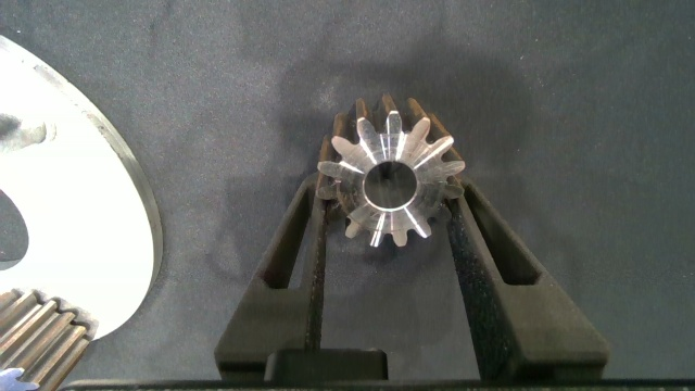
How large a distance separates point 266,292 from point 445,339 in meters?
0.113

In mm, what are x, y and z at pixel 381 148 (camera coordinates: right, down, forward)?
(8, -13, 96)

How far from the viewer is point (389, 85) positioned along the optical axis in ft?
0.370

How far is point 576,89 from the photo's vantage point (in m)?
0.113

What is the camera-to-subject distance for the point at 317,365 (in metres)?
0.060

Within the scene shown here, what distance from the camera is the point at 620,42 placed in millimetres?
107

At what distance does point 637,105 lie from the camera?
11.5cm

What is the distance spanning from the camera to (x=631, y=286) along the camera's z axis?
149mm

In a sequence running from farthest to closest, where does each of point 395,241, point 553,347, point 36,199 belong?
point 36,199
point 395,241
point 553,347

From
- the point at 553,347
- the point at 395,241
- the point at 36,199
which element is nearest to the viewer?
the point at 553,347

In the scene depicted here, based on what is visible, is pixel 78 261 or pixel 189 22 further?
pixel 78 261

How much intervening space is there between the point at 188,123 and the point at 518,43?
0.109 m

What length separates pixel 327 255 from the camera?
0.454ft

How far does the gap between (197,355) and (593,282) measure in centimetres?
18.5

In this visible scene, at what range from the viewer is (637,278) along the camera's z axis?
0.482 ft

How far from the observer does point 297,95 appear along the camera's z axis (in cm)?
11.5

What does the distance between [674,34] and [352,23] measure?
0.097 metres

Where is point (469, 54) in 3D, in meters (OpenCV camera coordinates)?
(0.036, -0.044, 0.108)

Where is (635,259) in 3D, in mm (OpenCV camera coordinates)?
(115, 26, 142)

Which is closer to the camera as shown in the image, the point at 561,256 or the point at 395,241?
the point at 395,241

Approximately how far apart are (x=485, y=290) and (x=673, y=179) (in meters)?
0.101

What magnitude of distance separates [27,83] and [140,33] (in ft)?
0.131
